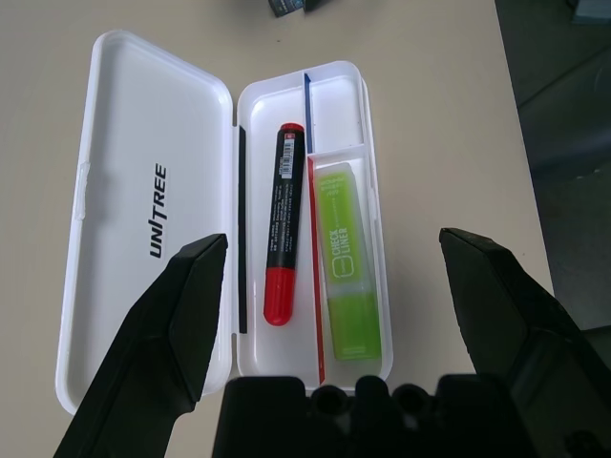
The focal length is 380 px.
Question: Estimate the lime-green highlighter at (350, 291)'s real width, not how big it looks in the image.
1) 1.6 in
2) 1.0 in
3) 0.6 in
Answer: 2

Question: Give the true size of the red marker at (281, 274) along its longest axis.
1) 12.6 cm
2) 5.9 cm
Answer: 1

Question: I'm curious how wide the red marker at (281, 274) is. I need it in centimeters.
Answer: 1.7 cm.

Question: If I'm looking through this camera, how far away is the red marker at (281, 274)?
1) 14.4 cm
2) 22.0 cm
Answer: 2

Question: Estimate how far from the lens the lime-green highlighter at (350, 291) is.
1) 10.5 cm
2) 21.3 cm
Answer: 2

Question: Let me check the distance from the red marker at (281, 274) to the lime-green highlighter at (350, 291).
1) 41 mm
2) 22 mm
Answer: 1

